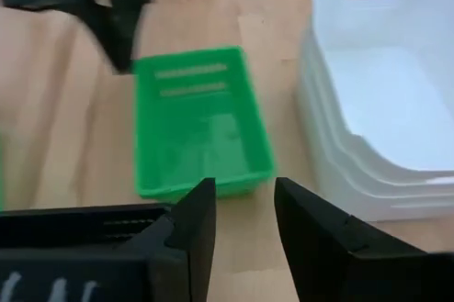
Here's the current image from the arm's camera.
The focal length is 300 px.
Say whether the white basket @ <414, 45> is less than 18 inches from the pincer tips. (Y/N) Y
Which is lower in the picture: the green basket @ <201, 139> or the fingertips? the fingertips
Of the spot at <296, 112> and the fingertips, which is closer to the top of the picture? the spot at <296, 112>
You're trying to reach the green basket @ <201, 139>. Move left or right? left
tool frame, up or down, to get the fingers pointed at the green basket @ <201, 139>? down
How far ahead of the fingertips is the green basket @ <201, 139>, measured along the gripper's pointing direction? 7.6 inches
